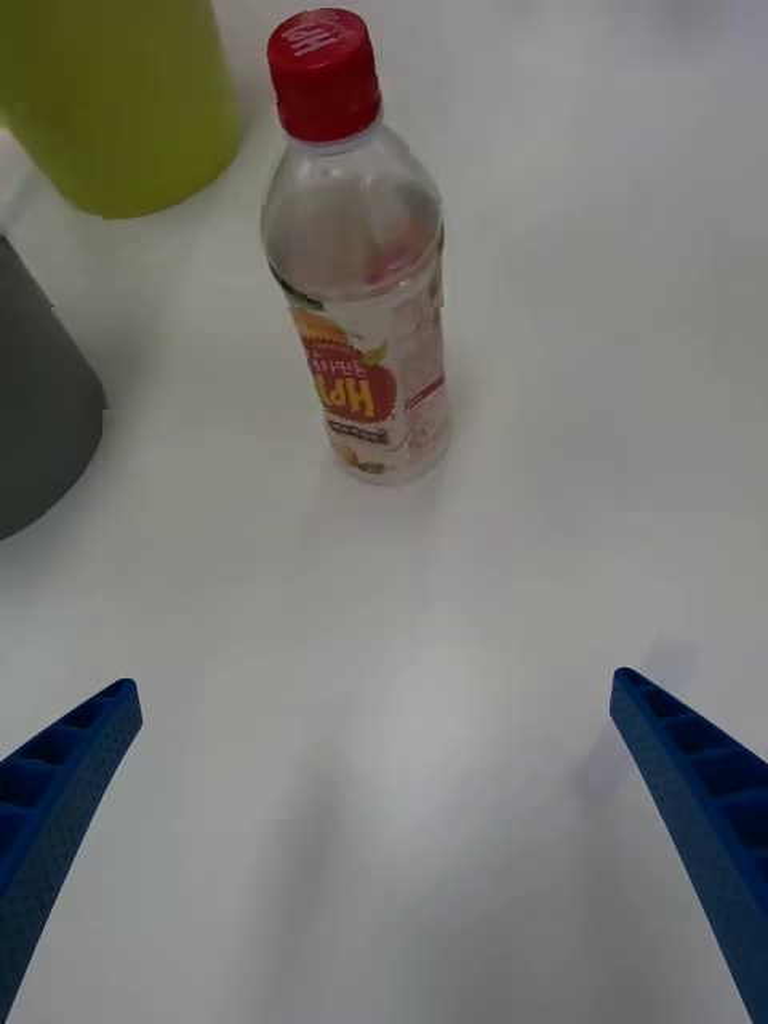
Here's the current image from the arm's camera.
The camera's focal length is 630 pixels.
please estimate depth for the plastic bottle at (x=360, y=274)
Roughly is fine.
Around 22 centimetres.
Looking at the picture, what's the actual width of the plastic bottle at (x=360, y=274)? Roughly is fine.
About 6 centimetres, judging by the image.
